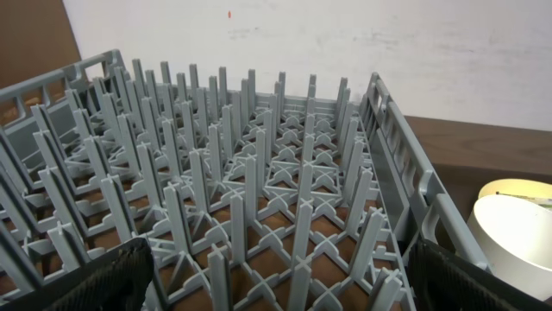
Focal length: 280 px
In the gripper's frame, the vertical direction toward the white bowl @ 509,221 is down.
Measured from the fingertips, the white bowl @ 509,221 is 0.37 m away.
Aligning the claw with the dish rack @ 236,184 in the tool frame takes 0.05 m left and 0.11 m down.
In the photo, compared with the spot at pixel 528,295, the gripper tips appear higher.
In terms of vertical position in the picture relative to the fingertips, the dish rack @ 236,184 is further up.
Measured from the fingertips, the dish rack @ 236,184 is 0.26 m away.
